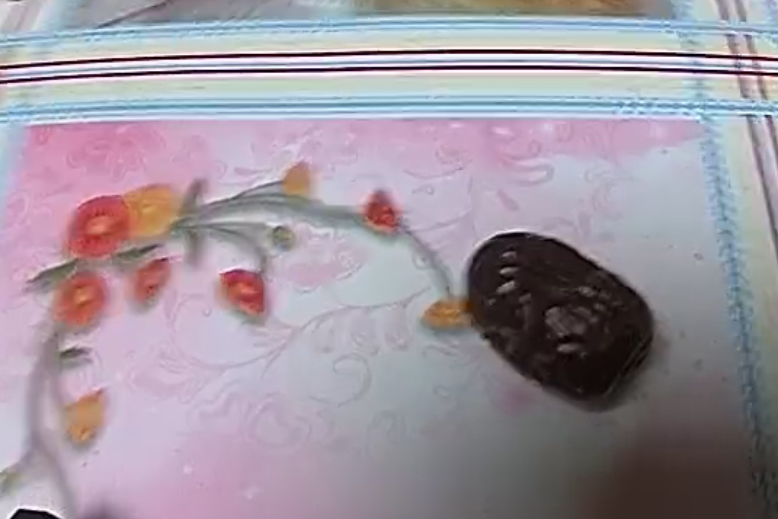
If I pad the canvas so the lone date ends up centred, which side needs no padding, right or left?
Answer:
left
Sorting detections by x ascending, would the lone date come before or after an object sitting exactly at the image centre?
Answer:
after
